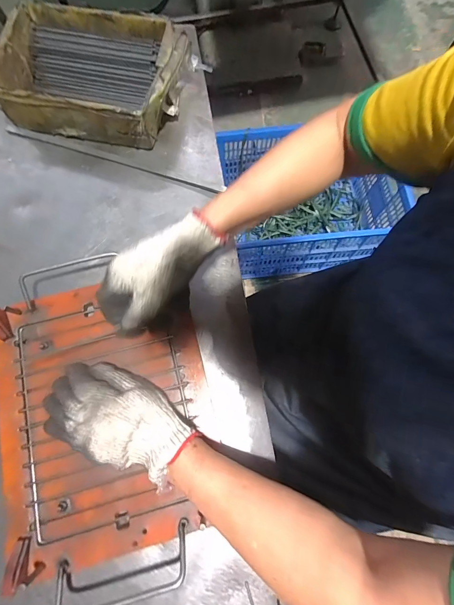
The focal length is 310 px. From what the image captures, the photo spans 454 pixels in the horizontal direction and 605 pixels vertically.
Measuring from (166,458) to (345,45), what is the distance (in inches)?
66.63

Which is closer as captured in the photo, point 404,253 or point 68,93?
point 404,253

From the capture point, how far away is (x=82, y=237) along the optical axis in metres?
0.439

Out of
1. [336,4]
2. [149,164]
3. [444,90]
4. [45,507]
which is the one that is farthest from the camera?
[336,4]

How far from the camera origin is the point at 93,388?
0.327 meters

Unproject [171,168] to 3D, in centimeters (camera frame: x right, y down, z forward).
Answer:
(-8.5, -20.4, 46.2)

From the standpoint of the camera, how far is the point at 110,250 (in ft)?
1.423

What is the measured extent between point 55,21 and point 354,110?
497mm

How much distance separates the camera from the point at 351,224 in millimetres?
1192

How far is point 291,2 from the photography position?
4.199ft

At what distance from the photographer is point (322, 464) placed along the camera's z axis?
43.4 cm

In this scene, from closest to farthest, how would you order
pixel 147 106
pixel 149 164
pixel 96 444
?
1. pixel 96 444
2. pixel 147 106
3. pixel 149 164

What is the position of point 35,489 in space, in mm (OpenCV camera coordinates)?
(-214, 208, 351)

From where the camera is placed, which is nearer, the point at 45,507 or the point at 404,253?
the point at 404,253

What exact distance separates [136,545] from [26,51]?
698 millimetres

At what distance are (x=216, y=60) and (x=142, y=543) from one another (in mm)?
1621

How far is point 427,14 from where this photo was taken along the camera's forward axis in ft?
4.866

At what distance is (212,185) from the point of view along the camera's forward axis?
1.504 feet

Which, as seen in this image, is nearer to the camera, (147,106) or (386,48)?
(147,106)

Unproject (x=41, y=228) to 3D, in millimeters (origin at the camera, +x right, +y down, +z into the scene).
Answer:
(-268, -107, 440)

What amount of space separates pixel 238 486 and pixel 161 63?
524 mm

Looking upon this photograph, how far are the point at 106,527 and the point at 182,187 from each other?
43.7cm

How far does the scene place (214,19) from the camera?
1330mm
